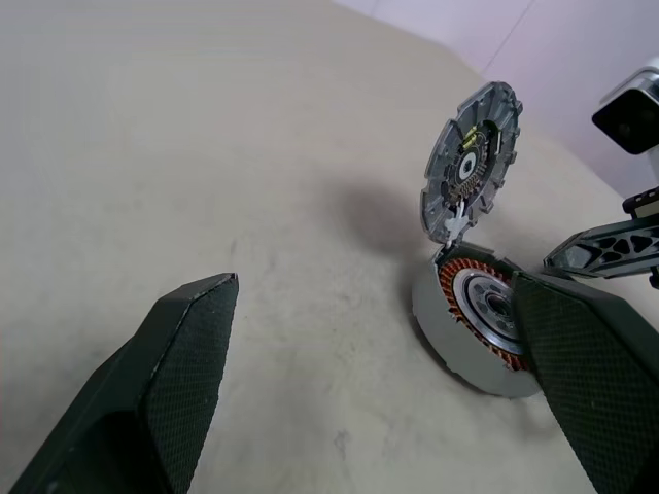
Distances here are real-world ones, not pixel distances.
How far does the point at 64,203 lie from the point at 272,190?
106mm

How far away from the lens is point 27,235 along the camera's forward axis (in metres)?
0.16

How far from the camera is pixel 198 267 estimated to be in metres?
0.18

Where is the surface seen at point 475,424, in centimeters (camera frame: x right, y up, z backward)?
(6.9, -8.3, -19.2)

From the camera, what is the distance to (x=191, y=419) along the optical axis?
7.3 cm

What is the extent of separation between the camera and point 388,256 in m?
0.25

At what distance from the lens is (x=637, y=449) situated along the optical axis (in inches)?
2.46

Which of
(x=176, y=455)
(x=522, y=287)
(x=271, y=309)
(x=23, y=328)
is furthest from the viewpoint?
(x=271, y=309)

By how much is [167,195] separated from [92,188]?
33mm

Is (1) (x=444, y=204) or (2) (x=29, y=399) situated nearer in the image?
(2) (x=29, y=399)

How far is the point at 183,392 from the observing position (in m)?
0.07

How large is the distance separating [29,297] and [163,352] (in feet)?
0.37

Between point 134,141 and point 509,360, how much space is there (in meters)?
0.22

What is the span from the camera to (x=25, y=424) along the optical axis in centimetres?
11.8

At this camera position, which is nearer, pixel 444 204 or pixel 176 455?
pixel 176 455

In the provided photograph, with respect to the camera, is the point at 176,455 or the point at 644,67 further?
the point at 644,67

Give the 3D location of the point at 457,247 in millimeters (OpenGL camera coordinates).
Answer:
(73, 1, -234)

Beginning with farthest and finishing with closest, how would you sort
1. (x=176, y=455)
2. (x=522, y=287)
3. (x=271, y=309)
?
(x=271, y=309), (x=522, y=287), (x=176, y=455)

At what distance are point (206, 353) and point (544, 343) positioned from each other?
72 mm

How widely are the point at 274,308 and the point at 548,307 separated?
125 mm

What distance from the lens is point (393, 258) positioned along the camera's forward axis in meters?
0.25

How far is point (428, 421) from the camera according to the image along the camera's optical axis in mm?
181

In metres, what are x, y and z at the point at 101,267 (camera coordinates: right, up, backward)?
(-0.092, -0.007, -0.162)
